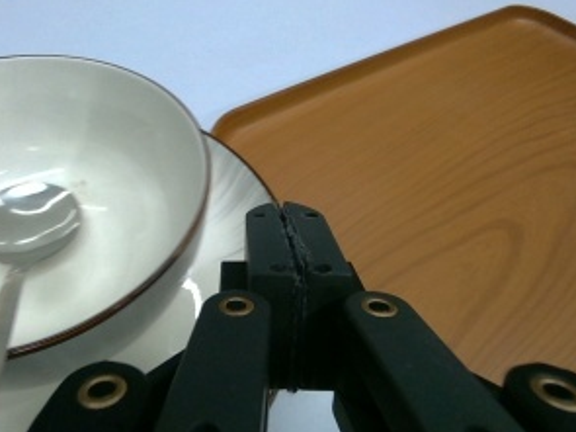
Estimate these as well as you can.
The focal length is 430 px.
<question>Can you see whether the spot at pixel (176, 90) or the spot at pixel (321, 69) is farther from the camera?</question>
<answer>spot at pixel (321, 69)</answer>
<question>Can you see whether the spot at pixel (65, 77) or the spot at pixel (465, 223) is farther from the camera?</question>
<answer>spot at pixel (465, 223)</answer>
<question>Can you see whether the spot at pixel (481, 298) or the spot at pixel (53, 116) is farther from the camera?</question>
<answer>spot at pixel (481, 298)</answer>
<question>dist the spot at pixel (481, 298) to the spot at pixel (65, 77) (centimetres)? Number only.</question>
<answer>20.4</answer>
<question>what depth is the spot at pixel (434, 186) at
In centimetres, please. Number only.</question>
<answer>25.1</answer>
